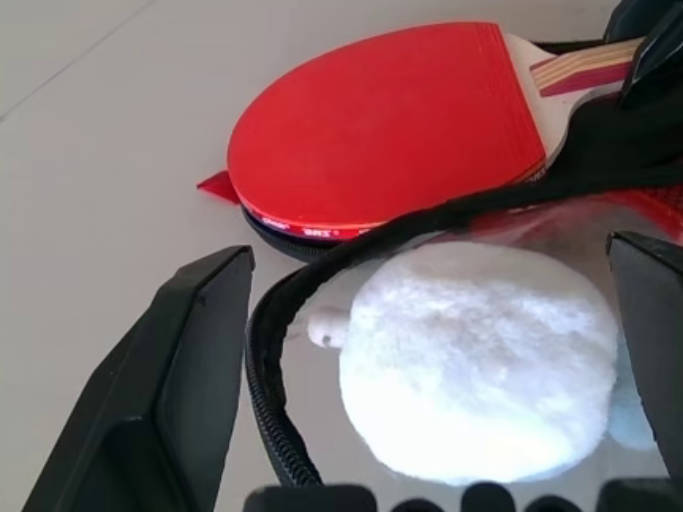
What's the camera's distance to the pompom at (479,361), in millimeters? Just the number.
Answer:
186
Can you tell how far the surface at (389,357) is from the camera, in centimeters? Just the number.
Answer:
20
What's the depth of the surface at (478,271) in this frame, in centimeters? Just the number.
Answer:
20
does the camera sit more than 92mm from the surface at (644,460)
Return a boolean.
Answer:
True
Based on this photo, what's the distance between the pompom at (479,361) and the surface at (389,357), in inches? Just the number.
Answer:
1
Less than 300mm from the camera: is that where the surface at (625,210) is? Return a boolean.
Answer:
True
